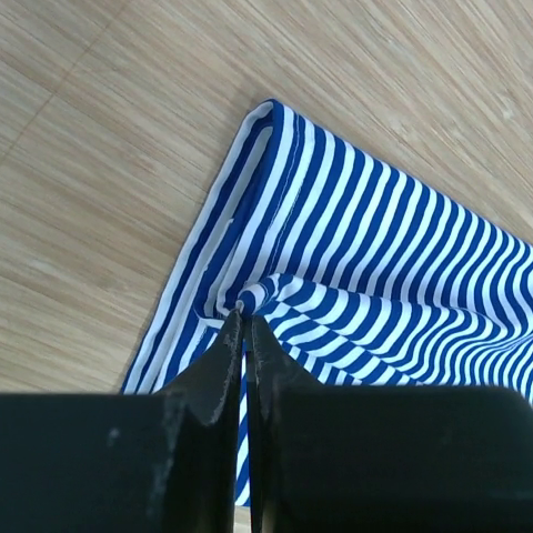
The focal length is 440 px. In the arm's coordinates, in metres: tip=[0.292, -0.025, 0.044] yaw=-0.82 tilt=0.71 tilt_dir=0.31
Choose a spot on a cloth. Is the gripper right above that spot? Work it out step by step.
Cloth: at (380, 282)
Spot straight below the gripper: (223, 298)
Gap right in the picture ≈ 0.074 m
Gap up in the picture ≈ -0.001 m
Picture right, in the arm's axes = (cos(yaw), sin(yaw)) = (cos(-0.82), sin(-0.82)) = (0.682, -0.731)
Picture up, in the arm's axes = (-sin(yaw), cos(yaw)) = (0.731, 0.682)
Move = gap right × picture right + gap up × picture up = 0.074 × (0.682, -0.731) + (-0.001) × (0.731, 0.682) = (0.050, -0.055) m
Target = tip + move = (0.292, -0.025) + (0.050, -0.055) = (0.342, -0.080) m
Length of the move = √(0.050² + (-0.055)²) = 0.074 m
Lined up (within 0.02 m)? 0.074 ≥ 0.02, so no
